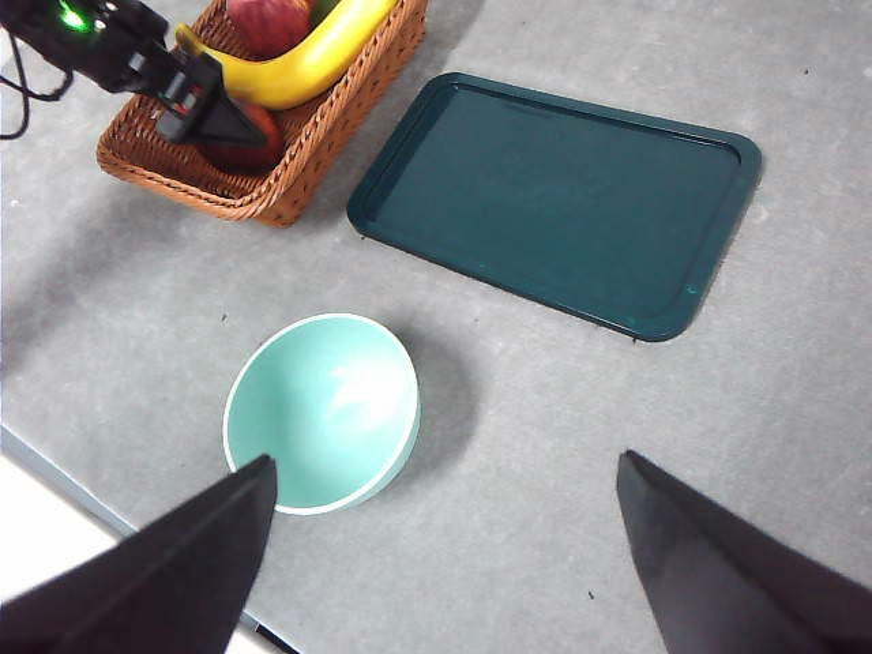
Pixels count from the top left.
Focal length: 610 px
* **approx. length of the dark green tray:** 27cm
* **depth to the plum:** 49cm
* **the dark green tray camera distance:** 44cm
